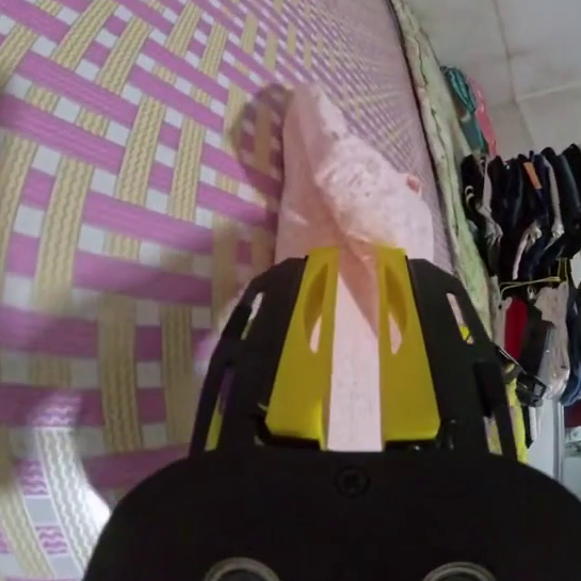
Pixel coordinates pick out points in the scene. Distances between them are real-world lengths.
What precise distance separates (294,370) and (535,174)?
0.83m

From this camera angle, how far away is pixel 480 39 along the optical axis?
3.187ft

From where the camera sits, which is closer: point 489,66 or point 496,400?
point 496,400

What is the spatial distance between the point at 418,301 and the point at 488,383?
34mm

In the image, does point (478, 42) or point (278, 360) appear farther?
point (478, 42)

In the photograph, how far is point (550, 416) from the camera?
113.3 centimetres

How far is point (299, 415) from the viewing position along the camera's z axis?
69mm

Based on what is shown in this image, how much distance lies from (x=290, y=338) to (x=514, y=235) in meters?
0.79

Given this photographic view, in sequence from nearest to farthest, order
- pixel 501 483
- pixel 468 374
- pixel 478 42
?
pixel 501 483
pixel 468 374
pixel 478 42

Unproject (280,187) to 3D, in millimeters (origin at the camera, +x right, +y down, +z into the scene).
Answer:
(-8, -65, 187)

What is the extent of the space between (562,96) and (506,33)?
64.4 centimetres

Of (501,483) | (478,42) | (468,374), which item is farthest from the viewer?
(478,42)

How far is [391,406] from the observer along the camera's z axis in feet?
0.22

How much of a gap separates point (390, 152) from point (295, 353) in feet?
1.23

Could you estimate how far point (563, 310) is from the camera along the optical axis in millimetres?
491

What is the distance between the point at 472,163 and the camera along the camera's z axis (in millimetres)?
618

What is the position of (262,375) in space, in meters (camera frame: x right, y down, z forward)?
(-0.008, 0.022, 0.078)

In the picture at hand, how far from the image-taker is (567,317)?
47.9cm

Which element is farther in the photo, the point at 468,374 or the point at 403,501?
the point at 468,374

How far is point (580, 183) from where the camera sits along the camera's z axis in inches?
19.48

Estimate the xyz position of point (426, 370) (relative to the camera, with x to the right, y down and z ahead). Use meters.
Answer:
(0.034, 0.022, 0.071)

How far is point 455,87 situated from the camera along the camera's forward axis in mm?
1118
